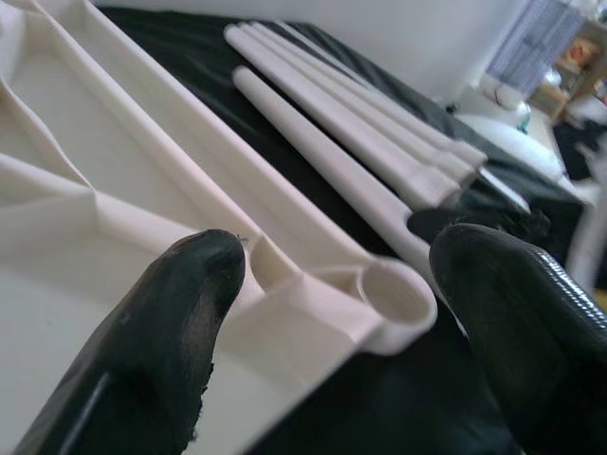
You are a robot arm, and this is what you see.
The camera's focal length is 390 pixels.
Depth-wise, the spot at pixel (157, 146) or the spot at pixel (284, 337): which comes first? The spot at pixel (284, 337).
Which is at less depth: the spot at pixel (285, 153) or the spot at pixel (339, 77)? The spot at pixel (285, 153).
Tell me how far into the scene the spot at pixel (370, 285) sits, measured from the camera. 10.1 inches.
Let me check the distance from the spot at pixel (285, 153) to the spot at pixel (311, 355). 9.0 inches.
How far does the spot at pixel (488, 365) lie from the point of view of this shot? 3.0 inches.
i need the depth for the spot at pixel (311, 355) 7.7 inches.
